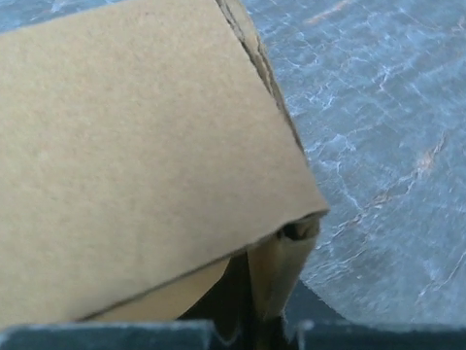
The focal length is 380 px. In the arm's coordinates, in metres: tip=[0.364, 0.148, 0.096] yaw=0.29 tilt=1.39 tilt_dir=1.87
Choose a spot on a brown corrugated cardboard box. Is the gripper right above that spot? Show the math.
Brown corrugated cardboard box: pixel (140, 160)
Going straight down, the gripper lands at: (261, 254)
Offset right in the image ≈ -0.017 m
Offset up in the image ≈ -0.016 m (as if seen from straight overhead; perspective puts the point's pixel above the landing spot)
Image right, in the arm's axes = (cos(yaw), sin(yaw)) = (cos(0.29), sin(0.29)) = (0.958, 0.286)
Image up, in the arm's axes = (-sin(yaw), cos(yaw)) = (-0.286, 0.958)
Move = offset right × image right + offset up × image up = -0.017 × (0.958, 0.286) + (-0.016) × (-0.286, 0.958) = (-0.012, -0.020) m
Target = tip + move = (0.364, 0.148) + (-0.012, -0.020) = (0.352, 0.128) m
Distance to move = √((-0.012)² + (-0.020)²) = 0.023 m
Lined up (within 0.02 m)? 0.023 ≥ 0.02, so no
